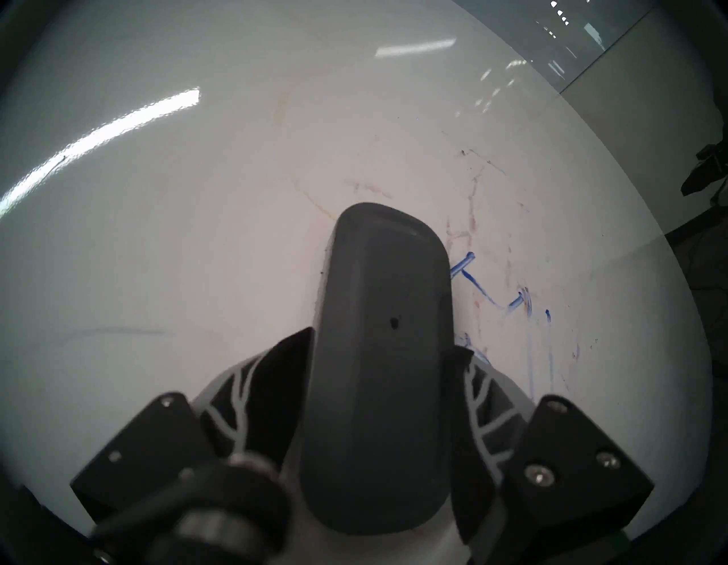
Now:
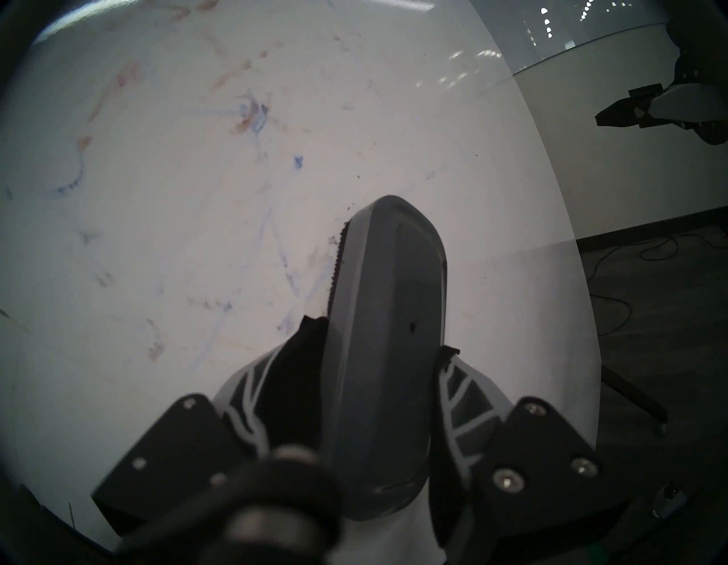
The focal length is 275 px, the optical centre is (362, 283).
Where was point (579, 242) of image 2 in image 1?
[669, 236]
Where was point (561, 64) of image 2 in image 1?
[605, 66]
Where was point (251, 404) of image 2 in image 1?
on the gripper
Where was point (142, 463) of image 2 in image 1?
on the gripper
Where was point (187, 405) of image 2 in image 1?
on the gripper
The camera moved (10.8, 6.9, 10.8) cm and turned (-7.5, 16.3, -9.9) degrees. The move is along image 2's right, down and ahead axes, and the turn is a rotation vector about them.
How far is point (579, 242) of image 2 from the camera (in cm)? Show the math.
In image 1: (669, 236)
Lens distortion: too large to triangulate
Estimated depth ≈ 182.6 cm
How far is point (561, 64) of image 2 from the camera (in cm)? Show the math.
In image 1: (605, 66)
Lens distortion: too large to triangulate
Estimated depth ≈ 121.8 cm
